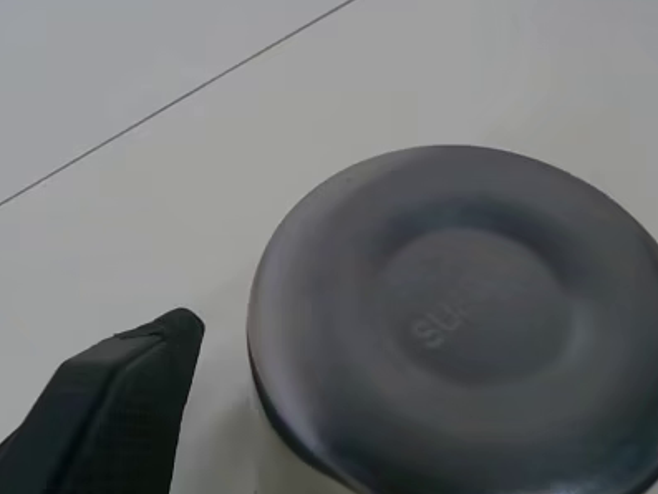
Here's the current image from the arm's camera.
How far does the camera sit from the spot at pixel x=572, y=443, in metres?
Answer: 0.062 m
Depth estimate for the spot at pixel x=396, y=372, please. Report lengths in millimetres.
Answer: 66 mm
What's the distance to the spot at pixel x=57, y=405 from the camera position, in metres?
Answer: 0.068 m
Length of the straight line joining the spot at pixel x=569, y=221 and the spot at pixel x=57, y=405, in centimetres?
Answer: 6.0 cm
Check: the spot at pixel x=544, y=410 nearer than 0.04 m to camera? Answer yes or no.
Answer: no
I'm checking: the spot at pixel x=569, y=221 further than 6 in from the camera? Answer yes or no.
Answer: no
